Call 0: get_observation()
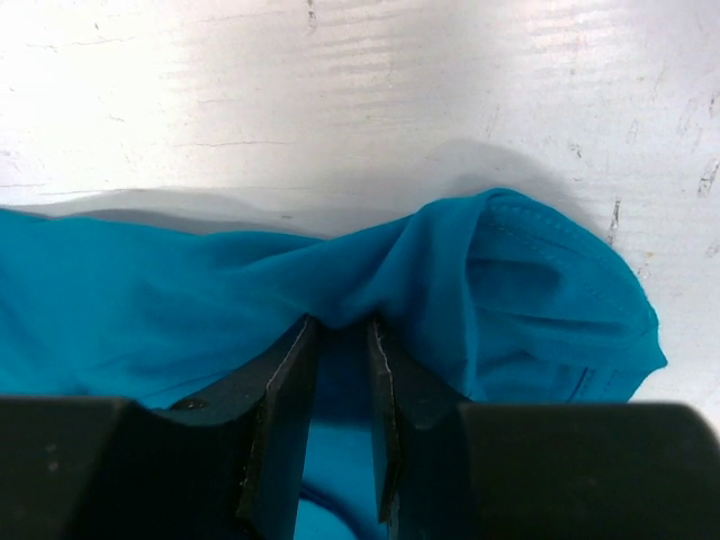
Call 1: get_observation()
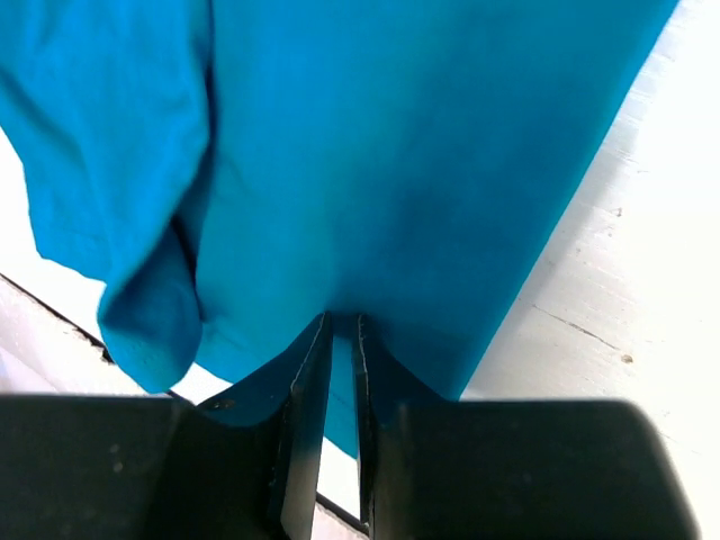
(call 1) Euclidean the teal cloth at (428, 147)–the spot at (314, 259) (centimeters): 5
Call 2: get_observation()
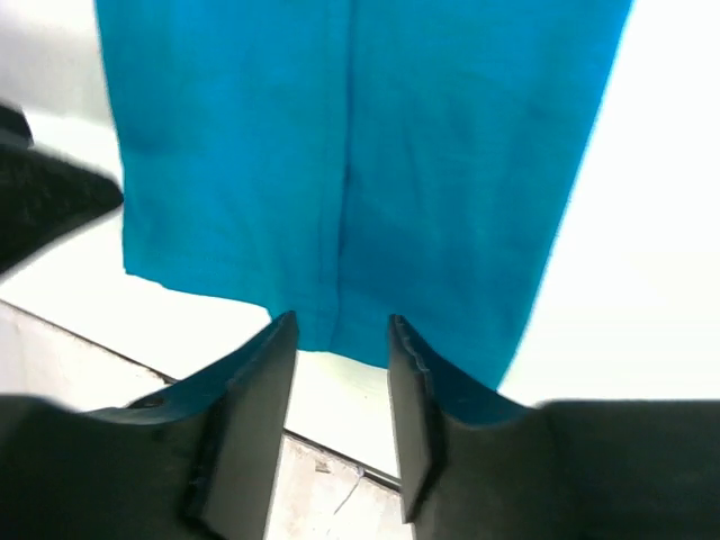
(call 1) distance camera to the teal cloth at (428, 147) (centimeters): 11
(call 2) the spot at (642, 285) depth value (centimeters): 17
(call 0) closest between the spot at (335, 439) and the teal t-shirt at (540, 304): teal t-shirt at (540, 304)
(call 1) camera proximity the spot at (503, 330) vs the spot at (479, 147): spot at (479, 147)
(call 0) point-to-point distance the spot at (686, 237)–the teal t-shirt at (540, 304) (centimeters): 4
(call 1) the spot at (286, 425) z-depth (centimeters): 7
